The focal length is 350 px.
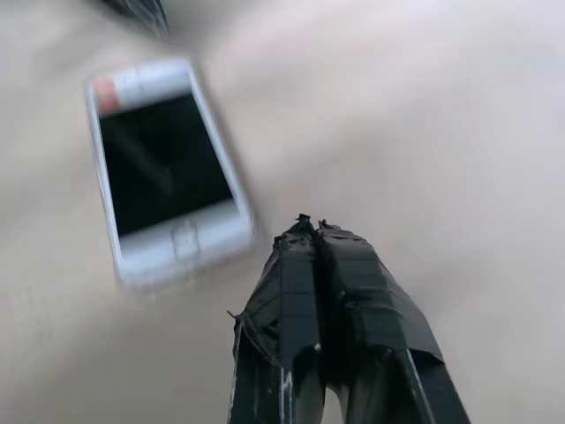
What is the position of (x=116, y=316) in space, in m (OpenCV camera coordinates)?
(-0.062, 0.040, 0.133)

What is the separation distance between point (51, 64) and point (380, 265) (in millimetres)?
214

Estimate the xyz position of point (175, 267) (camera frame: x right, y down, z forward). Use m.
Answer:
(-0.041, 0.022, 0.139)

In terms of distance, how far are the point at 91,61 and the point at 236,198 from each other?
0.405ft

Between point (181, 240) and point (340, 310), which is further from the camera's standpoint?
point (181, 240)

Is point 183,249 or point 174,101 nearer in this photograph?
point 183,249

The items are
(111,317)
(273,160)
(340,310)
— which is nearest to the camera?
(340,310)

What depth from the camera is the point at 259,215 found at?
0.149 meters

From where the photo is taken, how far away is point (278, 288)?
64mm

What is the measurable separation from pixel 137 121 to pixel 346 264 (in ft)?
0.473

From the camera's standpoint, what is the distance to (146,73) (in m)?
0.187

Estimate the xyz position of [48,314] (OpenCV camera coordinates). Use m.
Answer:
(-0.089, 0.040, 0.134)

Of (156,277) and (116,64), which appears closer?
(156,277)

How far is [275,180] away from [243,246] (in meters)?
0.034

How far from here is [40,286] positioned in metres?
0.139

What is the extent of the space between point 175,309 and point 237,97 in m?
0.109

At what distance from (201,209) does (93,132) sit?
0.239 feet

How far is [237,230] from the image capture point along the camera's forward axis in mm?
146

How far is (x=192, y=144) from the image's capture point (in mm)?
166

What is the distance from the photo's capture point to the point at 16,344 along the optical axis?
128 mm

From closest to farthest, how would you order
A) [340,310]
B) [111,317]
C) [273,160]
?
1. [340,310]
2. [111,317]
3. [273,160]

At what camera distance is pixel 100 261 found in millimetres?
144

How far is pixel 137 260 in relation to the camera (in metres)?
0.141
